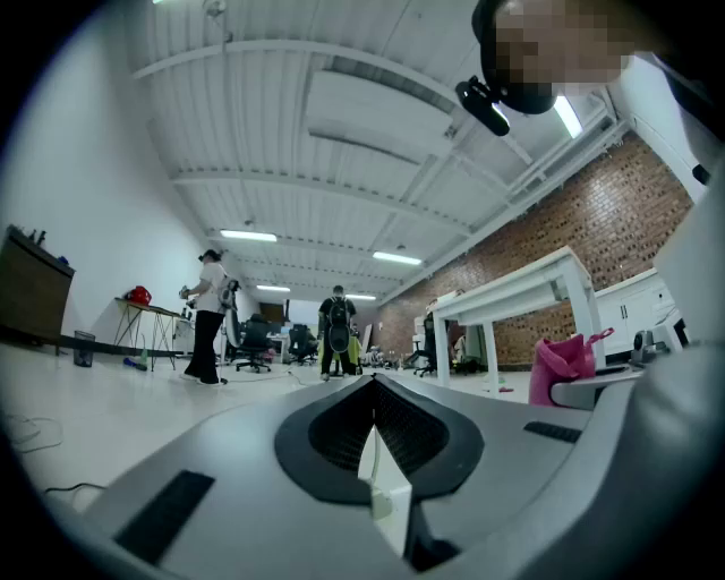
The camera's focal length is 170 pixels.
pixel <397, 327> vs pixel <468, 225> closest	Pixel <468, 225>
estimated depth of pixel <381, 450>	2.2ft
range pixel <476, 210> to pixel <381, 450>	11.9ft
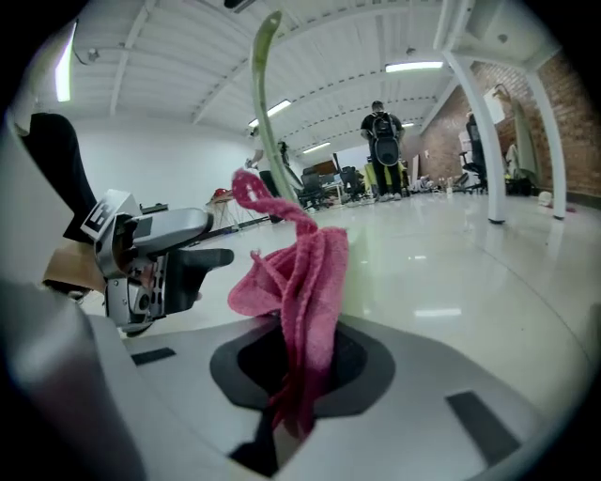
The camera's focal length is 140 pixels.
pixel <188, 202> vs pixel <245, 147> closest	Pixel <188, 202>
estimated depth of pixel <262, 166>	6.1ft
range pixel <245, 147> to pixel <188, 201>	7.7ft
